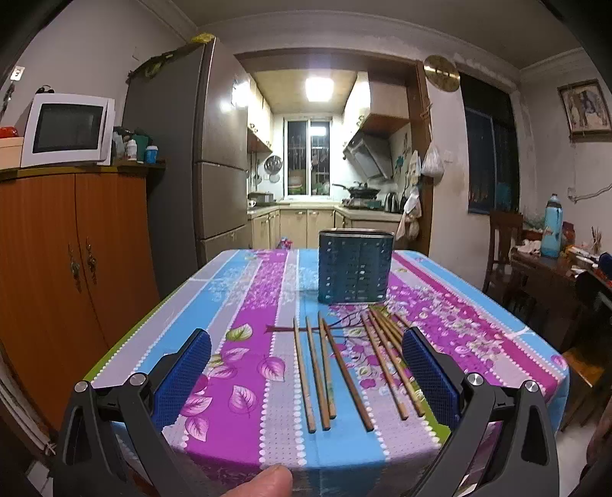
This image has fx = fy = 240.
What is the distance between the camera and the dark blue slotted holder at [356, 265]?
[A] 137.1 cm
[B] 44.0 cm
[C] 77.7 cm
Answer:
[B]
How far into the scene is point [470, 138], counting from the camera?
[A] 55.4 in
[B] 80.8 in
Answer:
[A]
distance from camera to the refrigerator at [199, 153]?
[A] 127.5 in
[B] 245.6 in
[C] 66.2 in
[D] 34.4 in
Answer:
[D]
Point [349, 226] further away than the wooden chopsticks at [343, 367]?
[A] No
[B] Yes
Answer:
[B]
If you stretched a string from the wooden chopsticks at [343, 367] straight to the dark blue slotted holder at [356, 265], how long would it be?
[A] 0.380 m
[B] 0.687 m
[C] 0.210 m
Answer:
[C]
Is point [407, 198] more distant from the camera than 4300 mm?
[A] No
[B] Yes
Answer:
[A]
